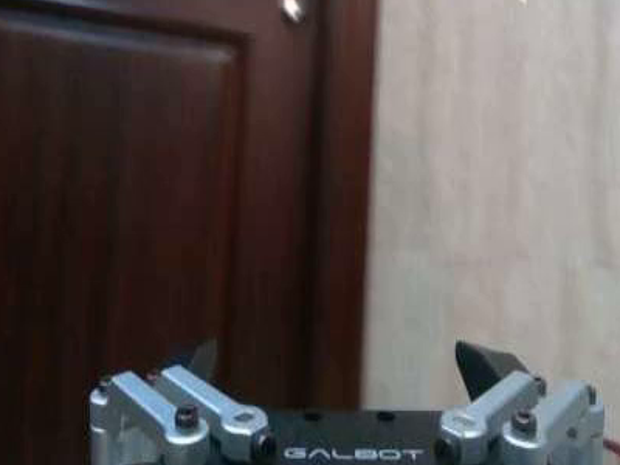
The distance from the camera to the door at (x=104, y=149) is 31.8 in.
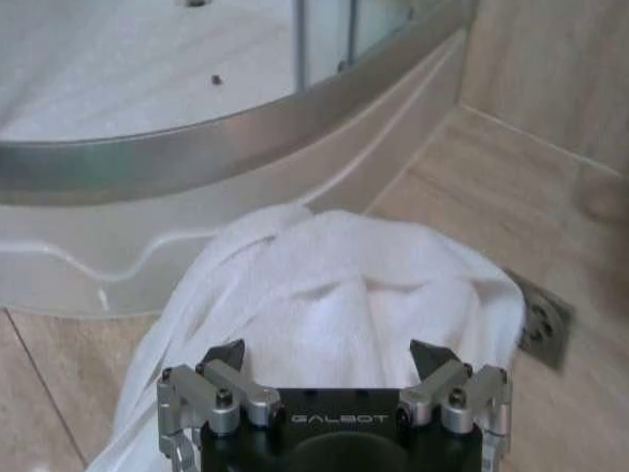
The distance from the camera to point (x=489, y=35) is 29.2 in.
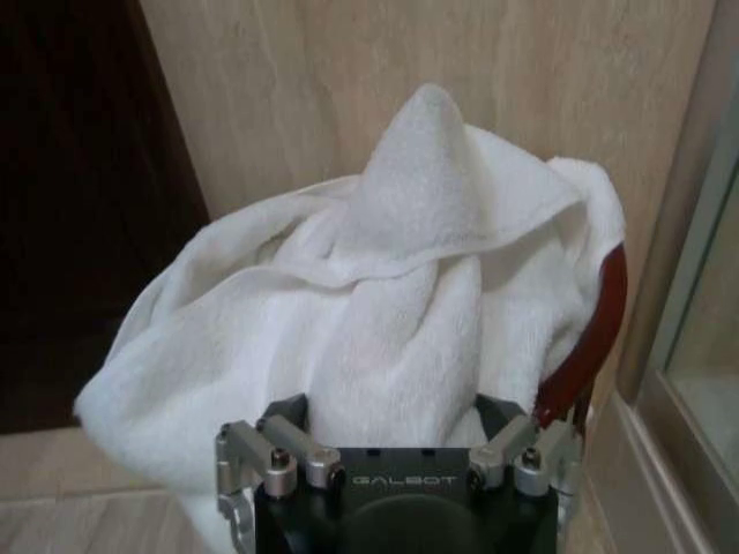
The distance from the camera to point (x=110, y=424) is 8.4 in.
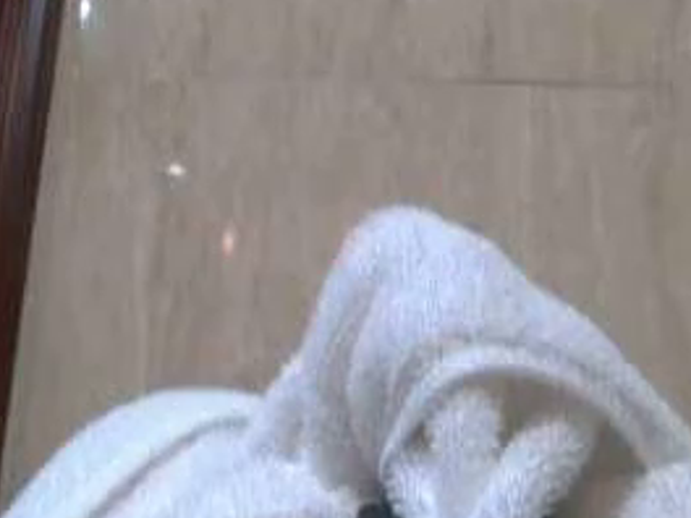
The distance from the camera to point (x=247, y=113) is 29.9 in.
